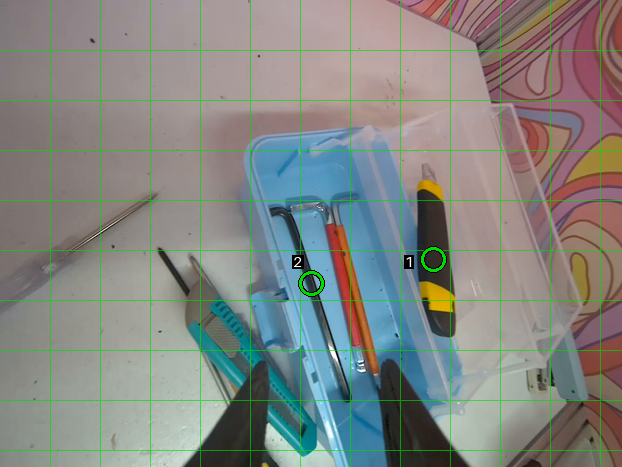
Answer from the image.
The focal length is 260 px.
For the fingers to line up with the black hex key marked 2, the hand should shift 0.9 cm to the left.
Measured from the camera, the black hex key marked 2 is 27.0 cm away.
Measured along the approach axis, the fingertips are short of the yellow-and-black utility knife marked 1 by 14.4 cm.
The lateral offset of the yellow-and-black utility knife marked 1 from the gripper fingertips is 10.6 cm to the right.
